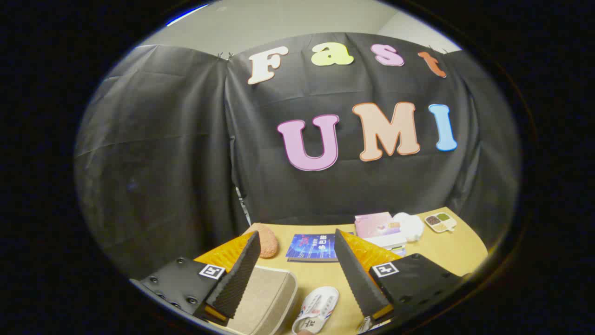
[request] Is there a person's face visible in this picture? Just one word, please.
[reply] No
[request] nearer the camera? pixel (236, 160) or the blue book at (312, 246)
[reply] blue book at (312, 246)
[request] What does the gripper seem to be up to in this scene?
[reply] It seems to be hovering open over a table of assorted objects, perhaps about to pick one up.
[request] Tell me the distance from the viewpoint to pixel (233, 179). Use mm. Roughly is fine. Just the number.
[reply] 876
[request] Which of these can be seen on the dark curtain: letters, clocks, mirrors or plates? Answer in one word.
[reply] Letters
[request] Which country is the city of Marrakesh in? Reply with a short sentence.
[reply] Marrakesh is in Morocco.
